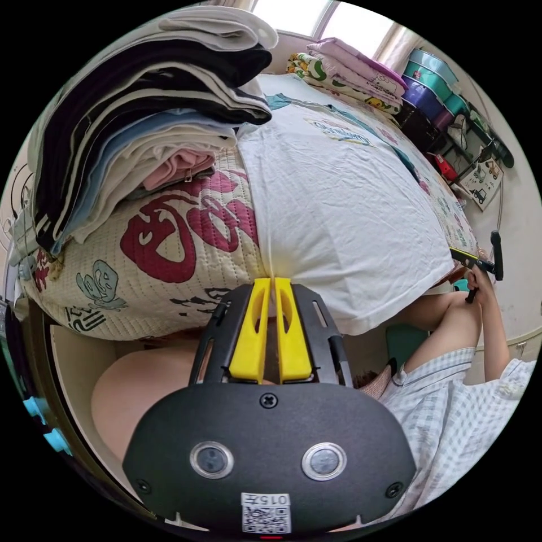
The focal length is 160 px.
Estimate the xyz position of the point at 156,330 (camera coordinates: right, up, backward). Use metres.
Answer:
(-0.254, -0.118, -0.280)

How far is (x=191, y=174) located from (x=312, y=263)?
0.235m

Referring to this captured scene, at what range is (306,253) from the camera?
21.1 centimetres

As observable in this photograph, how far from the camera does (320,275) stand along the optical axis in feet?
0.679

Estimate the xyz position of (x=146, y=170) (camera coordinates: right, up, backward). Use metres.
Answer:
(-0.157, 0.133, -0.132)

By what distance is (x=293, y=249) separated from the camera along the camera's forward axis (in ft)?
0.690

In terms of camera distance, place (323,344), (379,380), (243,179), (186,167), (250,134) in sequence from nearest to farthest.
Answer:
(323,344)
(186,167)
(243,179)
(250,134)
(379,380)

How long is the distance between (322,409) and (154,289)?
0.223 m

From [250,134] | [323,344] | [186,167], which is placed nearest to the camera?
[323,344]

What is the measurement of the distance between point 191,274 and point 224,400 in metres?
0.169

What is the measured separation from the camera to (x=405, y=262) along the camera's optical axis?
24.9cm

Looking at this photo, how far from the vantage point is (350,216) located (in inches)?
9.60

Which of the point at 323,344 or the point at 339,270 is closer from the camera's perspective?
the point at 323,344

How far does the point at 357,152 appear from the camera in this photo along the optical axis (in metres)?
0.330

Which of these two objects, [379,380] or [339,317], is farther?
[379,380]

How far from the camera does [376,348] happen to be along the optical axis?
34.85 inches

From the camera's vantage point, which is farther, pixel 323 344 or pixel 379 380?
pixel 379 380

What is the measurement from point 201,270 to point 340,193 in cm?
26.7

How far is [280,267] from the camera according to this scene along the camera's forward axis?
0.207m

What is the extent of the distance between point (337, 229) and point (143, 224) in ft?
0.933

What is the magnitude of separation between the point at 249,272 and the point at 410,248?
340 mm

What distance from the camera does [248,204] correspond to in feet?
0.705

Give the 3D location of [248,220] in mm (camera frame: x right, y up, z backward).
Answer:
(-33, 77, -209)
